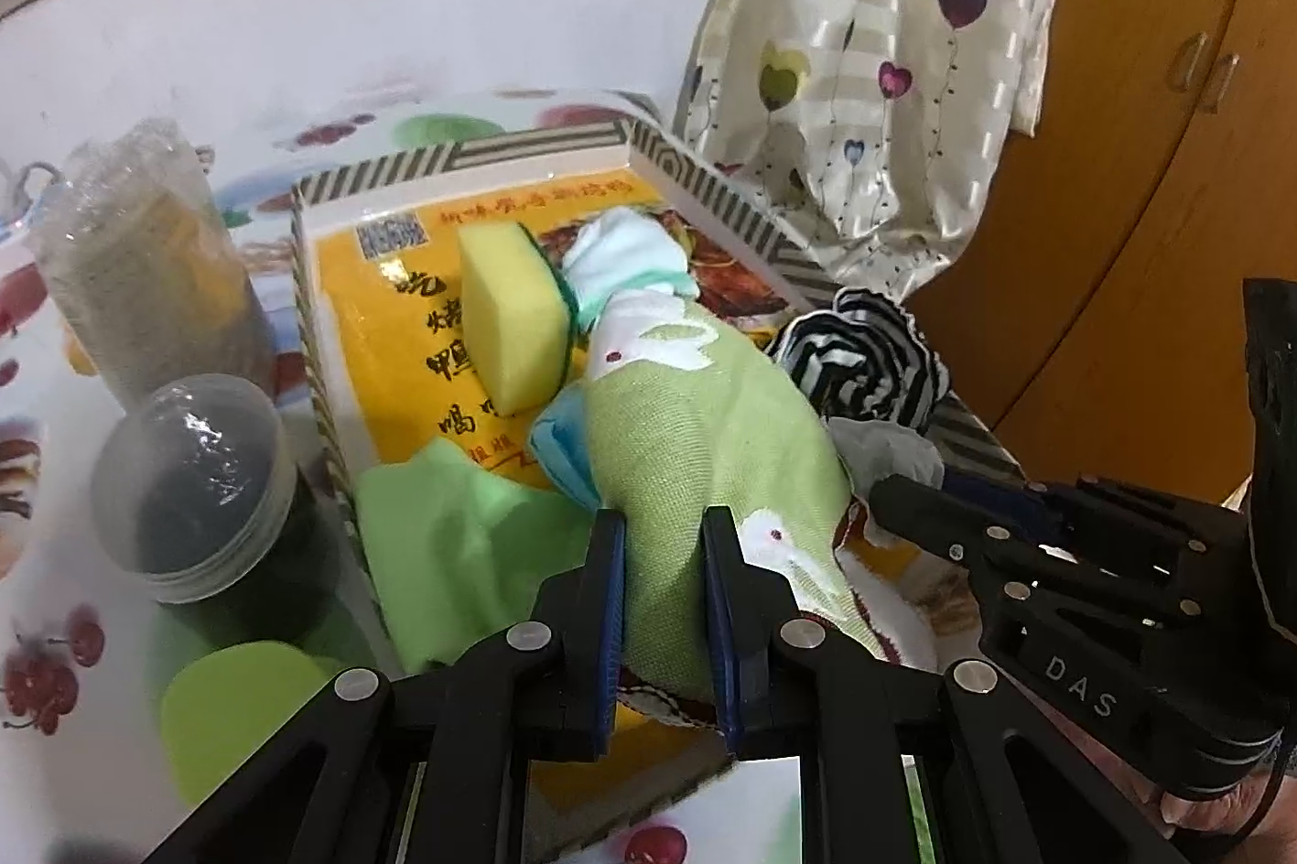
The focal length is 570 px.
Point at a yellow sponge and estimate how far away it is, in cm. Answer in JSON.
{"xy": [513, 306], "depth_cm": 17.6}
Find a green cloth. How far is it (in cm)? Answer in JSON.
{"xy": [697, 421], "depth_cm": 13.3}
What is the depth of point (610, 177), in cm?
35.2
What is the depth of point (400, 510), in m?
0.136
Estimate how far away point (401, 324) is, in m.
0.236
